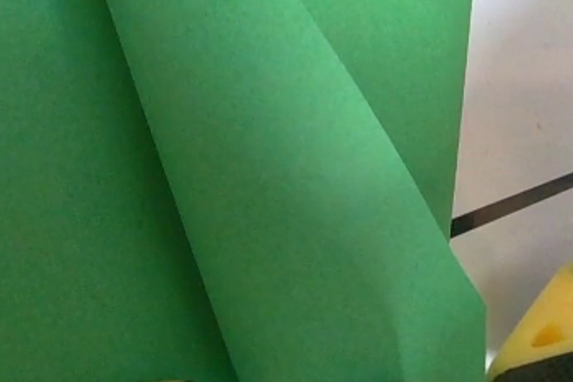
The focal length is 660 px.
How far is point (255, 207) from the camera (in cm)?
8.3
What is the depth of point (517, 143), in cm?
14.8
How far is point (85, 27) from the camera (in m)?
0.081
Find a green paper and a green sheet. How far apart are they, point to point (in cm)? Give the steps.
Green paper: at (345, 301), depth ≈ 8.8 cm
Green sheet: at (285, 4), depth ≈ 8.5 cm
Difference across the image ≈ 4.0 cm
Depth difference = 8.8 - 8.5 = 0.3 cm
Total distance = √(difference across the image² + depth difference²) = √(4.0² + 0.3²) = 4.0 cm
